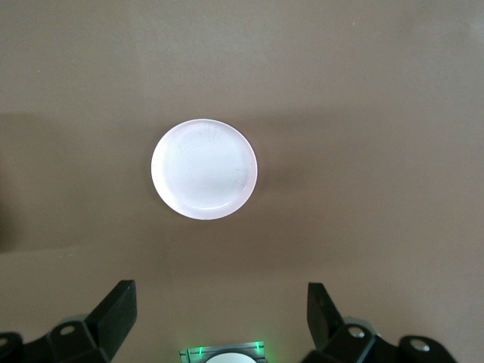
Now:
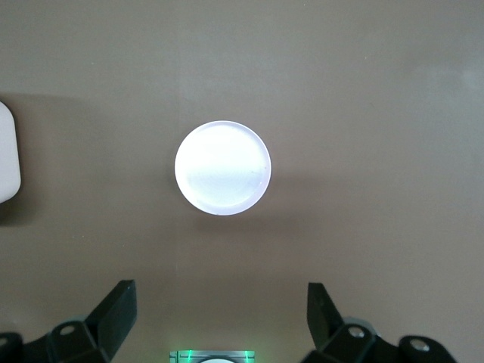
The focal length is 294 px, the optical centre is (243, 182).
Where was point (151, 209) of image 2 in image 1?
[135, 220]
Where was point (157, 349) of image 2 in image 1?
[166, 349]
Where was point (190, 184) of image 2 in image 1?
[171, 190]
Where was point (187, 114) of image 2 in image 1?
[156, 115]
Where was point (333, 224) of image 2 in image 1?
[331, 213]
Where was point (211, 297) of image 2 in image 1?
[212, 298]
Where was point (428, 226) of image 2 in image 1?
[434, 203]
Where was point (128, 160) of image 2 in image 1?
[101, 173]
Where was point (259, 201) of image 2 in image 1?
[249, 199]
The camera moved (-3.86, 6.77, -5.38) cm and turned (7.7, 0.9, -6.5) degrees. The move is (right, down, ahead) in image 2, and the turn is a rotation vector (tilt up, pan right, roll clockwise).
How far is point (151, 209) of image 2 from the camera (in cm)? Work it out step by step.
Match in image 1: (135, 220)
Lens distortion: small
Corrected for the turn = (135, 220) rotated by (-7.7, -0.9, 6.5) degrees = (121, 248)
Parallax in y = 248 - 209 = 39 px
Pixels from centre = 248 - 182 = 66 px
Depth = (focal length * move down - pixels from centre * move ahead) / parallax = (294 * 6.77 - 66 * (-5.38)) / 39 = (1990.38 - (-355.08)) / 39 = 2345.46 / 39 = 60.1 cm
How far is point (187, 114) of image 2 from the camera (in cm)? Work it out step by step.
Match in image 1: (156, 115)
Lens distortion: small
Corrected for the turn = (156, 115) rotated by (-7.7, -0.9, 6.5) degrees = (159, 146)
Parallax in y = 146 - 114 = 32 px
Pixels from centre = 146 - 182 = -36 px
Depth = (focal length * move down - pixels from centre * move ahead) / parallax = (294 * 6.77 - (-36) * (-5.38)) / 32 = (1990.38 - 193.68) / 32 = 1796.7 / 32 = 56.1 cm
